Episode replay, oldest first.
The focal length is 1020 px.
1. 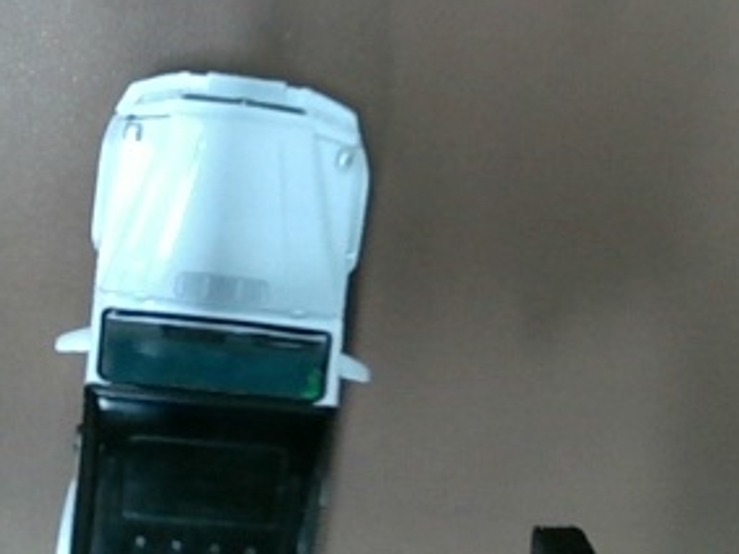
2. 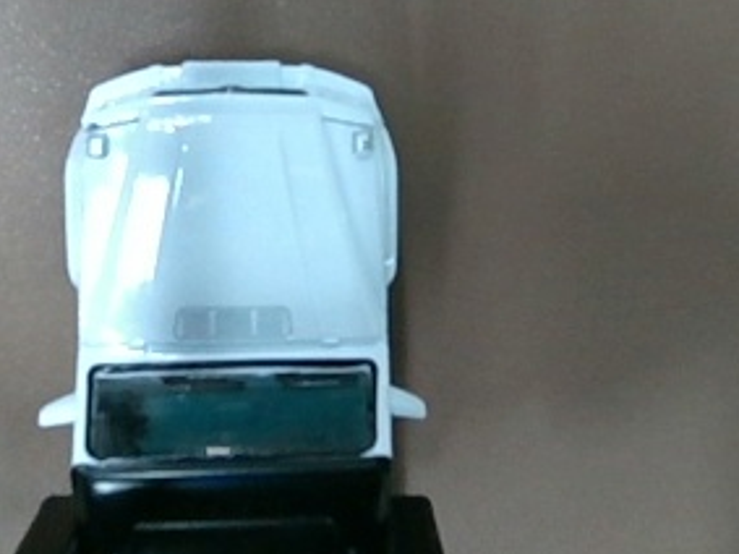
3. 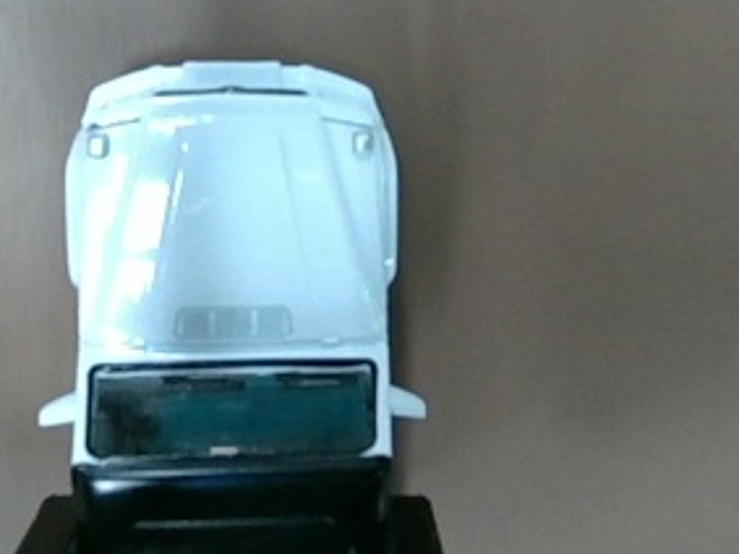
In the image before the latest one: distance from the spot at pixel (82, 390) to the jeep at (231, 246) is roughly 29 mm
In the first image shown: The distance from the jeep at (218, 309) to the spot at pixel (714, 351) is 116 mm.
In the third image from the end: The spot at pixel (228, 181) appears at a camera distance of 182 mm.
